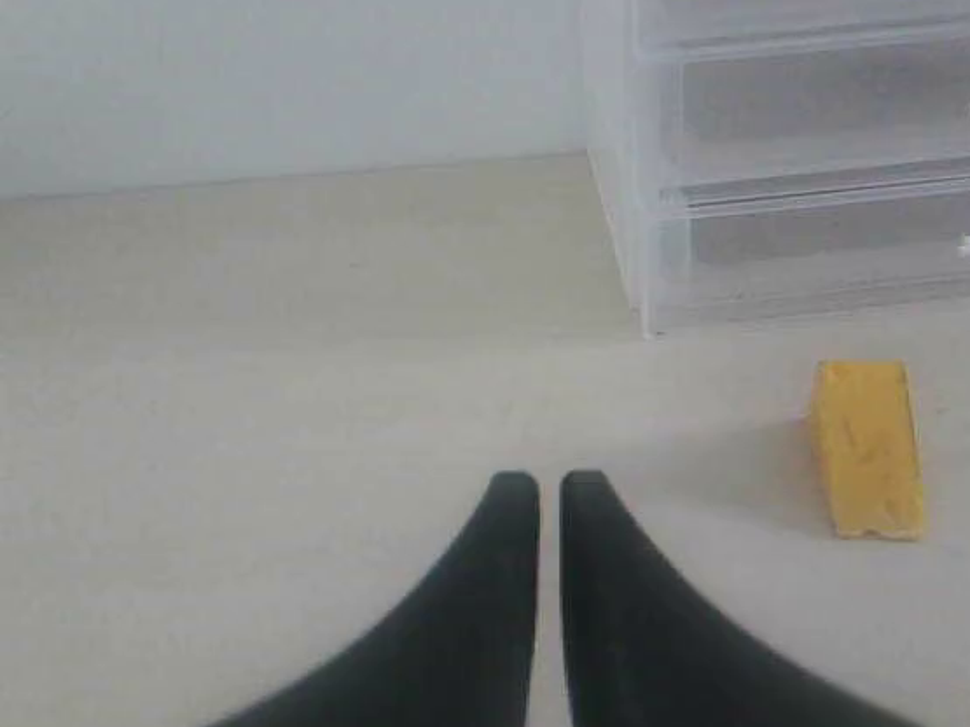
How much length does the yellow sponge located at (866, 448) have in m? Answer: about 0.072m
